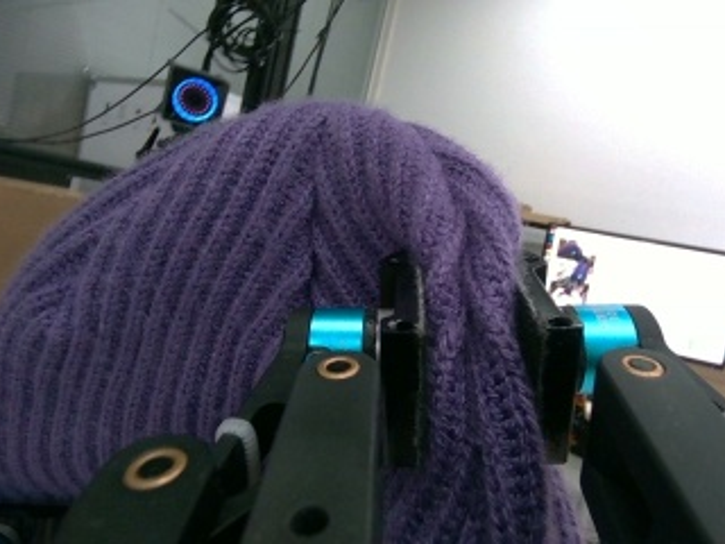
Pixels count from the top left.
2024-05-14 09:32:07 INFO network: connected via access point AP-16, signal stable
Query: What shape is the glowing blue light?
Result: A round ring
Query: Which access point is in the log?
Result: The log shows access point AP-16.
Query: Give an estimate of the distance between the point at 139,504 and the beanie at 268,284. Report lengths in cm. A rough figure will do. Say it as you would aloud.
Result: six centimetres
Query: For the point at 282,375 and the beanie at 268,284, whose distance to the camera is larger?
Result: the beanie at 268,284
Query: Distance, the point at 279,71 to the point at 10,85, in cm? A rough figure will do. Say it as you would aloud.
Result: one hundred seventy-three centimetres
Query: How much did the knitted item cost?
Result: Can't tell from the photo
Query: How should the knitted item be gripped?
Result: Gently, without snagging the yarn
